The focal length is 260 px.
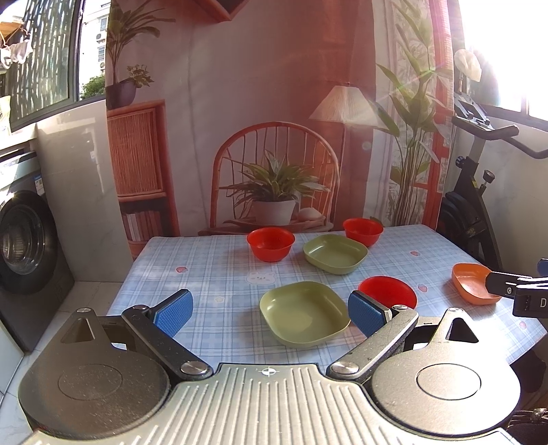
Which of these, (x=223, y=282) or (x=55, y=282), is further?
(x=55, y=282)

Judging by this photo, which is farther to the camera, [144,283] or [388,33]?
[388,33]

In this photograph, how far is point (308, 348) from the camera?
1.306 ft

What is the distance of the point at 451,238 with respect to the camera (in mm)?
987

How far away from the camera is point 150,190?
2.552 ft

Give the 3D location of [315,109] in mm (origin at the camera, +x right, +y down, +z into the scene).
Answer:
(146, -381, 733)

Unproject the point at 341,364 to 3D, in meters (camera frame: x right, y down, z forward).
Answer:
(0.020, 0.036, 0.061)

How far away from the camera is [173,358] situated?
0.064 m

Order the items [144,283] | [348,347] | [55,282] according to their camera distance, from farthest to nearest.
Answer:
[55,282], [144,283], [348,347]

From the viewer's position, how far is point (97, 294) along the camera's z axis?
1254mm

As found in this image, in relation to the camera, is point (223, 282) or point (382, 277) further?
point (223, 282)

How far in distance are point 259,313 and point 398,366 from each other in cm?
44.5

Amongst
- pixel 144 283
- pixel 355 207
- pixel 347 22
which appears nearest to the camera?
pixel 144 283

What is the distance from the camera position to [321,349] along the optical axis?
39.6cm

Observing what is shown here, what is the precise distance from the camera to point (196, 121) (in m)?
0.710

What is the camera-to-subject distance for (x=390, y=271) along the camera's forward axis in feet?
1.945

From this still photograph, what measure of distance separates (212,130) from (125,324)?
29.22 inches

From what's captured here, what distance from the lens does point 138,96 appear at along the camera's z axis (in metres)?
0.638

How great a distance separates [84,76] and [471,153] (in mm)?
1978

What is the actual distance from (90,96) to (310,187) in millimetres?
1275

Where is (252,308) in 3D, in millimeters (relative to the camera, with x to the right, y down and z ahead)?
(-32, 155, 492)

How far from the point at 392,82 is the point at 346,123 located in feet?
0.810

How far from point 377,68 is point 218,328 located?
0.896 meters
